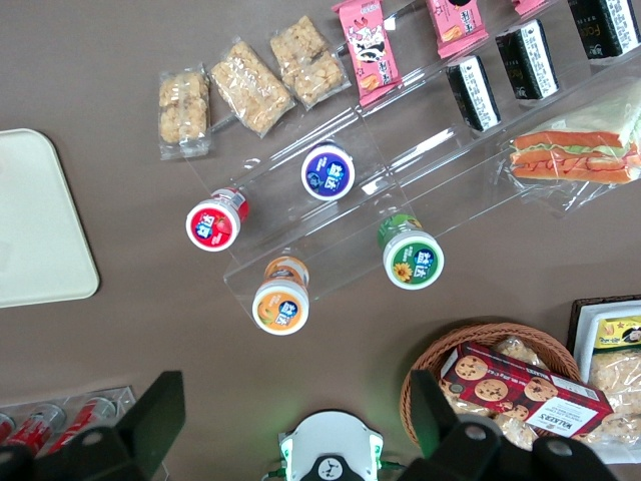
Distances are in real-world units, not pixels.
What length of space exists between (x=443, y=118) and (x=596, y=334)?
1.371 feet

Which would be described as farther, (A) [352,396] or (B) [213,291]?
(A) [352,396]

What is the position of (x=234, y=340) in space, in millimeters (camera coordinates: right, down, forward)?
(-153, 168, 654)

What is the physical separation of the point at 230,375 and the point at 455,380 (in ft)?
1.237

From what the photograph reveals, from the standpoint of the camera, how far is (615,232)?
592 mm

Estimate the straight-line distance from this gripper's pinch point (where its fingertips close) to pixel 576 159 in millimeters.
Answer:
325

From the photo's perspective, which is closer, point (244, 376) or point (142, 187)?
point (142, 187)

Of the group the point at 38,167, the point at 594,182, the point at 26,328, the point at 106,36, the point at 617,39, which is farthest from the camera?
the point at 26,328

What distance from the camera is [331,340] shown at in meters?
0.654

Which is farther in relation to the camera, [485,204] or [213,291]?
[213,291]

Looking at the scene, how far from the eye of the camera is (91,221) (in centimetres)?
58.7

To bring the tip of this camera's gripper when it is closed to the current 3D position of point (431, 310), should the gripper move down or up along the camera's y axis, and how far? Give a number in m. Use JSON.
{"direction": "down", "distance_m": 0.061}

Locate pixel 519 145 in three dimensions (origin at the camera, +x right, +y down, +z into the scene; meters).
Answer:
(0.197, -0.097, 0.388)

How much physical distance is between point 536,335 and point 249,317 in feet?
1.491

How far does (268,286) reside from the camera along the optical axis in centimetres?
37.1

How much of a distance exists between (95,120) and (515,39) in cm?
53.8

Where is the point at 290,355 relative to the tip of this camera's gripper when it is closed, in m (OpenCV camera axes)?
(-0.049, 0.143, 0.509)

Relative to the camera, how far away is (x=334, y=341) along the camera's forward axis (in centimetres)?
65.5

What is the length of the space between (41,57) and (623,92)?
2.239ft

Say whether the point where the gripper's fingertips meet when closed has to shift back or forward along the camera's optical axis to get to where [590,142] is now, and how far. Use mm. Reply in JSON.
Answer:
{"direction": "forward", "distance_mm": 168}

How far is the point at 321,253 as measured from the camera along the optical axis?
1.978ft

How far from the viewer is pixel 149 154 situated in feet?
1.816

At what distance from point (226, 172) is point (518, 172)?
38.2 centimetres

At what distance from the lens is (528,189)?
398 mm

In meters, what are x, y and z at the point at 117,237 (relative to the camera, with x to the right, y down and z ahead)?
(-0.321, -0.005, 0.595)

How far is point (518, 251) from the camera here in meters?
0.602

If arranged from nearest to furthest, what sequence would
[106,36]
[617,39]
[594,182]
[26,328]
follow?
[594,182] < [617,39] < [106,36] < [26,328]
